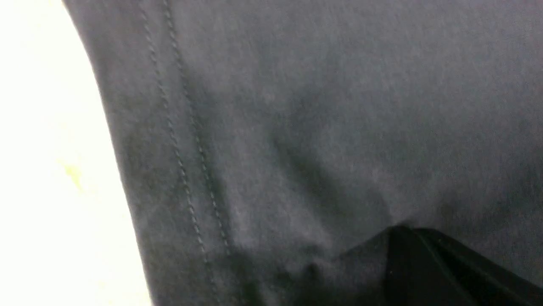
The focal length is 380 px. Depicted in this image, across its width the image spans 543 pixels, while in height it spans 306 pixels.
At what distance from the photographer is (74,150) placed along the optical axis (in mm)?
120

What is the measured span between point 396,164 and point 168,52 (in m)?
0.07

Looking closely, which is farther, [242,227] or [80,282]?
[80,282]

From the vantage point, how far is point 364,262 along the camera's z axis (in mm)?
115

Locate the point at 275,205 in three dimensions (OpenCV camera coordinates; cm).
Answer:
(0.1, 1.4, 11.3)

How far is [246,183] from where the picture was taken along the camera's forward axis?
112 mm

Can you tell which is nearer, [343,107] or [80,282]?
[343,107]

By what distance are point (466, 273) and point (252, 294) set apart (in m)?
0.06

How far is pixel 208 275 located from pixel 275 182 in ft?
0.11

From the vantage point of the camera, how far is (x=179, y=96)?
4.31 inches

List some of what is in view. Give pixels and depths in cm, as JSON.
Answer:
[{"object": "green coffee tablecloth", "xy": [42, 170], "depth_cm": 12.1}]

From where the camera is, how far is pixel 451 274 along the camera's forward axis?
9.1 cm

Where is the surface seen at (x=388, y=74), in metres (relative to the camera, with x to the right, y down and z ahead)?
(0.033, -0.024, 0.110)

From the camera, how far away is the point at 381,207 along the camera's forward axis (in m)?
0.11

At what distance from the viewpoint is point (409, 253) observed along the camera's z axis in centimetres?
10.0

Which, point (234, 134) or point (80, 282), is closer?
point (234, 134)

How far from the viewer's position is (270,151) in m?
0.11

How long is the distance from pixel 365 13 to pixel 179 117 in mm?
61
